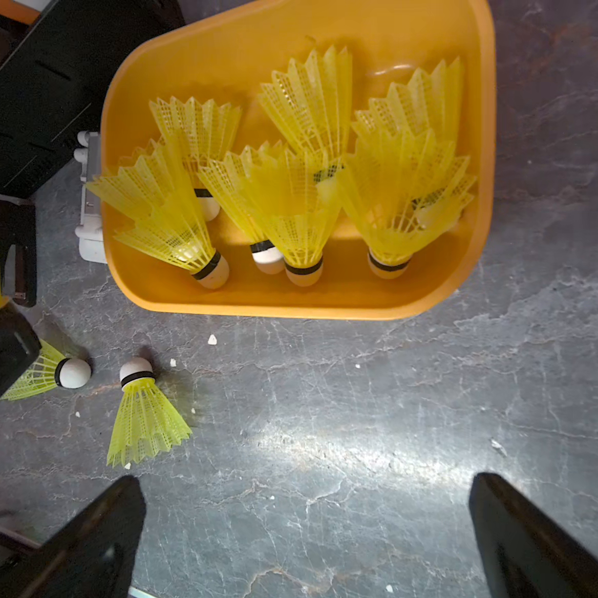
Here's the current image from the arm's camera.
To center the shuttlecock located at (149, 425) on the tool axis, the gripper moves 132 mm left and 127 mm down.
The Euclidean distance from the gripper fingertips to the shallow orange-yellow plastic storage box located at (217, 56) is 245 mm.
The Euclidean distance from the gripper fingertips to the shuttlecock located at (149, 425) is 237 mm.
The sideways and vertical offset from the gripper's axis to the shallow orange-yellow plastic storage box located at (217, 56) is 60 mm left and 120 mm up.
